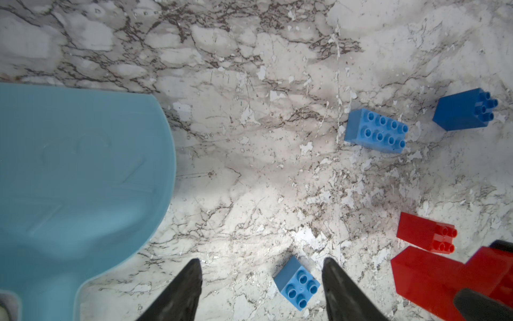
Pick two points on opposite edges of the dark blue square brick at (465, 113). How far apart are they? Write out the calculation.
Physical span ≈ 4.2 cm
Opposite edges: (463, 92), (467, 128)
Span in the image = √((467 − 463)² + (128 − 92)²) = 36 px
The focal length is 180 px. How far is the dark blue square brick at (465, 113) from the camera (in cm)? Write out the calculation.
Distance from the camera = focal length × physical span / span in the image = 180 × 4.2 / 36 = 21.0 cm
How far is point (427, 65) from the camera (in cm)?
23.4
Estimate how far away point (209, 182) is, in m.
0.17
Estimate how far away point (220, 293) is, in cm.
17.9
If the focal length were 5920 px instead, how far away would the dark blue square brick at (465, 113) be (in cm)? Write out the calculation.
Distance from the camera = focal length × physical span / span in the image = 5920 × 4.2 / 36 = 690.7 cm
